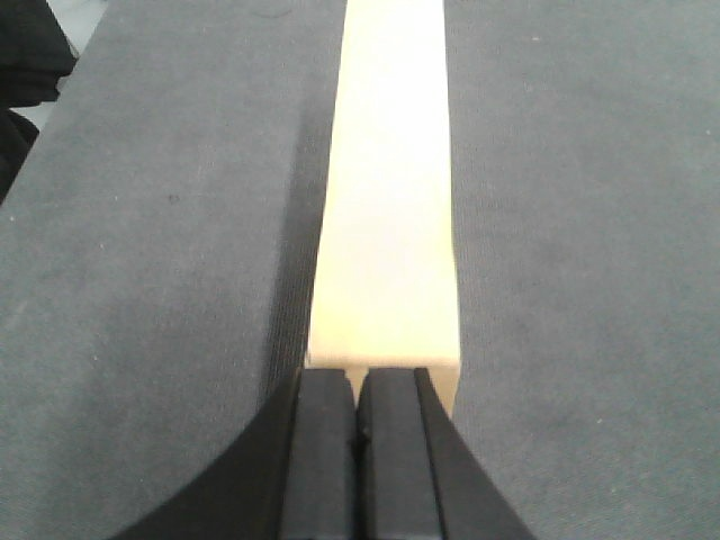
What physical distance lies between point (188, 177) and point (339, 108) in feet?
0.799

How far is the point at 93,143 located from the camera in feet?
1.550

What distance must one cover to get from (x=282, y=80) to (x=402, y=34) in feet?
0.887

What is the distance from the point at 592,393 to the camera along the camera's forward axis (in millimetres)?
341

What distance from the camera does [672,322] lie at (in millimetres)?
369

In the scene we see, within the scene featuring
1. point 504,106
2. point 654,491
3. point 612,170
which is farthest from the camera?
point 504,106

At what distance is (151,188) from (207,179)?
0.144 feet

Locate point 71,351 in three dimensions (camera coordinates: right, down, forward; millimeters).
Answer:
(-174, 67, 359)

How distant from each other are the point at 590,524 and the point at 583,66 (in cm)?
40.0

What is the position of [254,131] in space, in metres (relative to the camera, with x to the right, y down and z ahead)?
(-0.076, -0.099, 0.476)

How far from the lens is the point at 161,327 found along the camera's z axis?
36.8cm

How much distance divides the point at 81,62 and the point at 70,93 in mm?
50

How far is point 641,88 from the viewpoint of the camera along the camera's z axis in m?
0.508

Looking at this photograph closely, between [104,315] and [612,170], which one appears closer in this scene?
[104,315]

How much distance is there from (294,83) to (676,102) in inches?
13.44

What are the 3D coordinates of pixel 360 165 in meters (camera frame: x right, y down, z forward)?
(0.006, -0.032, 0.218)

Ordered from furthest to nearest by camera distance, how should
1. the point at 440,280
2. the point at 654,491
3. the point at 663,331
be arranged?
the point at 663,331 → the point at 654,491 → the point at 440,280

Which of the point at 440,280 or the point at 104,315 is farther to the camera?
the point at 104,315

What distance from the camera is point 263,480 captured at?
0.078 metres

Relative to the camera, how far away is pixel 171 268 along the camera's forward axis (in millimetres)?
395

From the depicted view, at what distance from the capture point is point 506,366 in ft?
1.152

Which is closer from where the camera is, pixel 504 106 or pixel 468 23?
pixel 504 106

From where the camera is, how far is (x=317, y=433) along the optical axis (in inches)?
3.59
